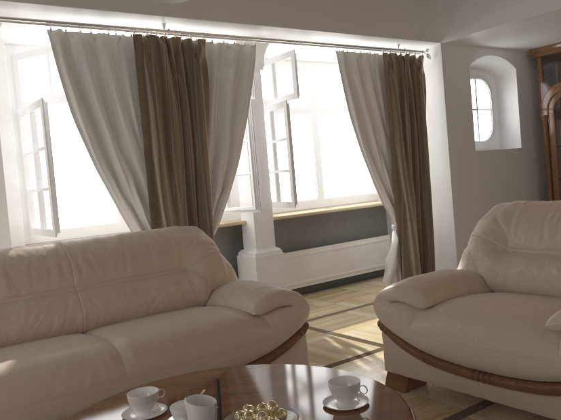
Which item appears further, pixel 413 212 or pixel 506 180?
pixel 506 180

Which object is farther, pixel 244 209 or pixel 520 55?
pixel 520 55

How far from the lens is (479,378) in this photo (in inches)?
105

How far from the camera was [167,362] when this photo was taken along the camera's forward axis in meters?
2.74

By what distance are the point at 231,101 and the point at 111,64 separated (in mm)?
935

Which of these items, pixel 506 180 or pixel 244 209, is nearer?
pixel 244 209

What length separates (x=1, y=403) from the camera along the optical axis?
233 centimetres

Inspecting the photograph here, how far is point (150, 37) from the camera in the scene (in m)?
4.12

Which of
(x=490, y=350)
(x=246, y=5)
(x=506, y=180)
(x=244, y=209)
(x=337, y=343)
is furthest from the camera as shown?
(x=506, y=180)

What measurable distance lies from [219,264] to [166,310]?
1.40 feet

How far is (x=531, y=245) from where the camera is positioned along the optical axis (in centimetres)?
305

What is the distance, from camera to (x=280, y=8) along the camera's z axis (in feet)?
15.2

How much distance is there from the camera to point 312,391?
82.2 inches

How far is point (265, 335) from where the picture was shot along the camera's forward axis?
304 cm

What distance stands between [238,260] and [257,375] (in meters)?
2.99

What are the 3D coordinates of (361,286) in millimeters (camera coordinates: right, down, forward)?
(804, 760, 5976)

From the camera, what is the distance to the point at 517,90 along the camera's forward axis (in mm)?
6440

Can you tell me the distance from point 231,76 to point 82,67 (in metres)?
1.12

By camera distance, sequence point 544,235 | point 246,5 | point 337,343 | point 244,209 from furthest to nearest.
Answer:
point 244,209 → point 246,5 → point 337,343 → point 544,235

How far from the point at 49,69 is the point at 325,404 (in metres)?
3.39

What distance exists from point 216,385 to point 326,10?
12.8 ft

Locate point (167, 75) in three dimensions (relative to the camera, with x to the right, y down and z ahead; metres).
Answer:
(-0.78, -0.93, 4.15)

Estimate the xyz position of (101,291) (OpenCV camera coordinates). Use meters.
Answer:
(-0.93, 0.42, 3.14)
